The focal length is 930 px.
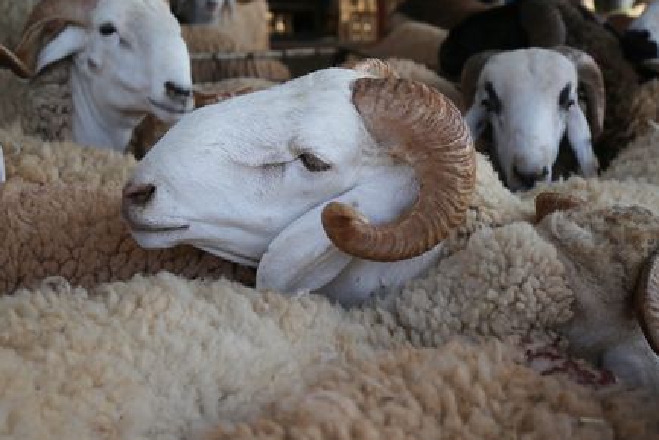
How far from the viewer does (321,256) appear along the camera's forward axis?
2.06 meters

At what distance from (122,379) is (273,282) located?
0.51 m

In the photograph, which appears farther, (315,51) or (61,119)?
(315,51)

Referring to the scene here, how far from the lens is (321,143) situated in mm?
2021

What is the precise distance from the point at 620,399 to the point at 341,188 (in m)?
0.76

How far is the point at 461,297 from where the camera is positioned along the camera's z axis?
2024 millimetres

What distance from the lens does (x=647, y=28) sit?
465 centimetres

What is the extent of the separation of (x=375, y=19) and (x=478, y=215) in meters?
8.91

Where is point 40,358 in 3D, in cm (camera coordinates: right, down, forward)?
(-51, 24, 164)

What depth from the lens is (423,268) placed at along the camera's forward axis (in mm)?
2170

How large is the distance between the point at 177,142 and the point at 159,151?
47 millimetres

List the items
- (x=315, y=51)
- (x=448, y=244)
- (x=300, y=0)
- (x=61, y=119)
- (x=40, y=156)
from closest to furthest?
(x=448, y=244)
(x=40, y=156)
(x=61, y=119)
(x=315, y=51)
(x=300, y=0)

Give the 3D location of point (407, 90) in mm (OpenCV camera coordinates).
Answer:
(168, -281, 2022)

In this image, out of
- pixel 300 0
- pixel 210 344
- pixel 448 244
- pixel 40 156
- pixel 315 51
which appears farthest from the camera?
pixel 300 0

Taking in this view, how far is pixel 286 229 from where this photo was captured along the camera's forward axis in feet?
6.80

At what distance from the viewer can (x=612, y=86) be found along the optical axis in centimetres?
439

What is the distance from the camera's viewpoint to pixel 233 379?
69.6 inches

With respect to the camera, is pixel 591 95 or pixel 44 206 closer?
pixel 44 206

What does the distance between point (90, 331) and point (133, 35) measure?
2.10 m

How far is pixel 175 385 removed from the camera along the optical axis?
1.72 m

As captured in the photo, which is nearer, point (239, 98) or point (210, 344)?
point (210, 344)

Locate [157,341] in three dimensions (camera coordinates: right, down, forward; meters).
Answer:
(-0.33, 0.23, 1.78)

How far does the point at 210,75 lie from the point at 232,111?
3.21 m
